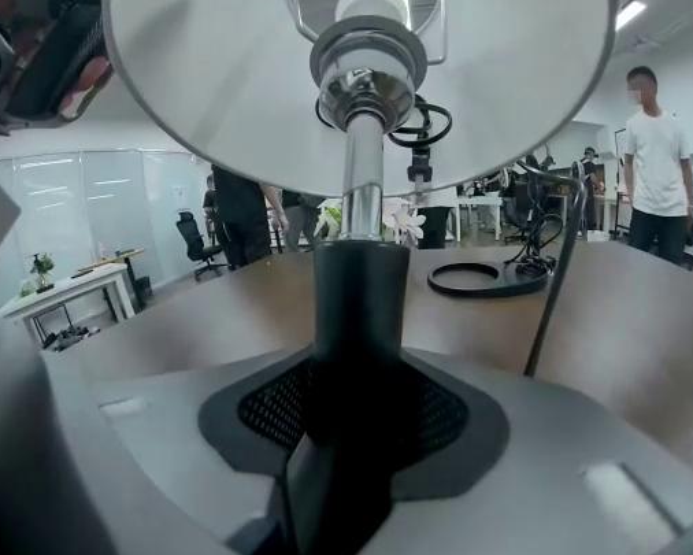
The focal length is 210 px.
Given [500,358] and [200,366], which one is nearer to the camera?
[500,358]

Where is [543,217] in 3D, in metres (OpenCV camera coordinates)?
(0.299, -0.083, 0.230)

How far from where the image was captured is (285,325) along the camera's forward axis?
0.297 meters

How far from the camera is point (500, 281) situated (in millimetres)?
277

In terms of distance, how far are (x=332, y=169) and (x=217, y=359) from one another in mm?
254

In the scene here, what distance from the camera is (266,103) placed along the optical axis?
0.376ft

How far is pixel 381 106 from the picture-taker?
0.081 m

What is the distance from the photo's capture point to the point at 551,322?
0.183 meters

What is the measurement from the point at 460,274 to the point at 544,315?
0.559ft

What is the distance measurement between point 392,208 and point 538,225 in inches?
9.49

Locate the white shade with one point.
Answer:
(512, 39)

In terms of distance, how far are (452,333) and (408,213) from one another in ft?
0.722

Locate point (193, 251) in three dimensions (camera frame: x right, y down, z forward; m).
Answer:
(-2.529, -0.363, 3.030)

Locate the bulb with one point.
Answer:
(366, 4)

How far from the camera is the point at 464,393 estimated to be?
59 mm

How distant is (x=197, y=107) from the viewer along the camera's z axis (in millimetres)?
97

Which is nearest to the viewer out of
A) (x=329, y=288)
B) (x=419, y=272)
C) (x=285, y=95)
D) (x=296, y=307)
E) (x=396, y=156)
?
(x=329, y=288)

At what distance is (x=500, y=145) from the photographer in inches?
4.15

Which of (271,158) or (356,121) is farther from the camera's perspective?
(271,158)

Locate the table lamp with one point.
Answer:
(199, 52)
